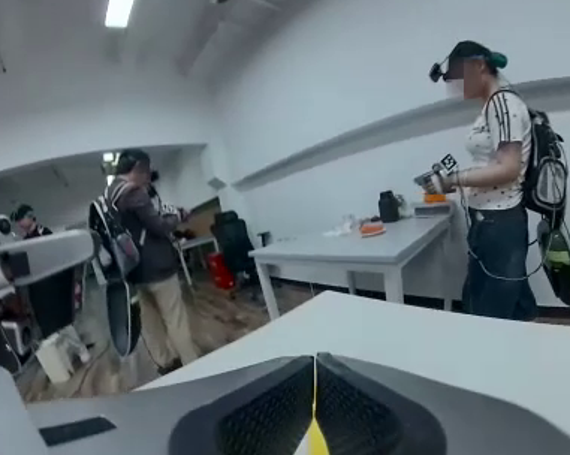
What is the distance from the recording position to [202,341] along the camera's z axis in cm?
190.1

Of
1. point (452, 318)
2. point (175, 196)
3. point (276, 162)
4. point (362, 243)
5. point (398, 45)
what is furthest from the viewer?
point (175, 196)

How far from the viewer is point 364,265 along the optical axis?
830 millimetres

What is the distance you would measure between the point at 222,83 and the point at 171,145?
1.10m

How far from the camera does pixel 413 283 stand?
1.63 metres

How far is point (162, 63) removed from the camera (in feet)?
8.65

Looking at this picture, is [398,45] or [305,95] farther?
[305,95]

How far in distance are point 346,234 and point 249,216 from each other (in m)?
2.09

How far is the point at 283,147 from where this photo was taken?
2.29 m

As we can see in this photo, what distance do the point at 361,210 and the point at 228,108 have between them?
2267 mm

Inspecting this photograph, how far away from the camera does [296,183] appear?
2383 millimetres

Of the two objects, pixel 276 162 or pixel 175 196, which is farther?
pixel 175 196

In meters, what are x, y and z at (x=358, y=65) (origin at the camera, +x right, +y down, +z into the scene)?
(0.522, -1.252, 1.473)

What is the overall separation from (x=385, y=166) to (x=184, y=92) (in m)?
2.91

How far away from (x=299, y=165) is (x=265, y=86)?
97.3 centimetres

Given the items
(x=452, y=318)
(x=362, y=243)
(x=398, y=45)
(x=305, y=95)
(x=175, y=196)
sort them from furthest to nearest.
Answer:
(x=175, y=196), (x=305, y=95), (x=398, y=45), (x=362, y=243), (x=452, y=318)

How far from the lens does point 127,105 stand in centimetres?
245.1

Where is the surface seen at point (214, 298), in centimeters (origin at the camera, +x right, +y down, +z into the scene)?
(-97.4, 95.6, 297.3)

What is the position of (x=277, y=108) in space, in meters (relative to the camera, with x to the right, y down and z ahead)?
(-0.098, -1.231, 2.221)

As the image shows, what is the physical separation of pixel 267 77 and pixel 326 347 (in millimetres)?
2636

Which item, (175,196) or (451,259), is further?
(175,196)

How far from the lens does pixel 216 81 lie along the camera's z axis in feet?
9.69

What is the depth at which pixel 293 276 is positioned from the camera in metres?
2.81
